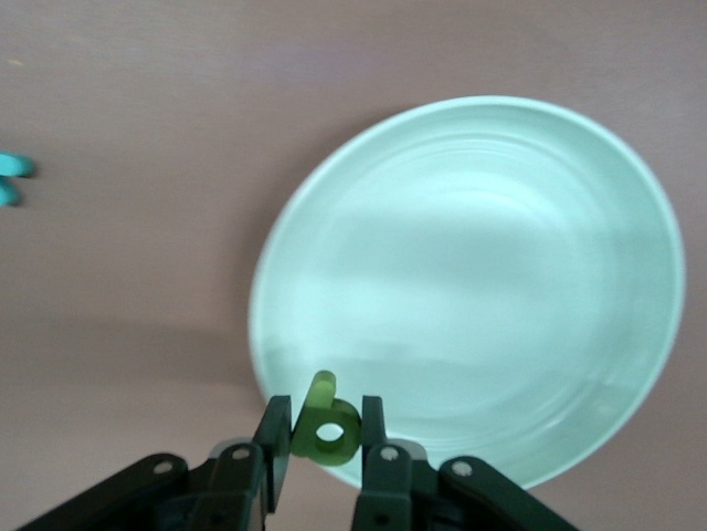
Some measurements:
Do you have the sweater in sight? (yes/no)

No.

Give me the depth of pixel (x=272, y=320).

That's 19.0 centimeters.

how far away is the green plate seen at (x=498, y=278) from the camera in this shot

It's roughly 21.2 centimeters from the lens.

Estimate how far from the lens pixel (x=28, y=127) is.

Maybe 17.9 centimeters.

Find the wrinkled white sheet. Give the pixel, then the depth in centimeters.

I can't answer that: there isn't a wrinkled white sheet in the photo.

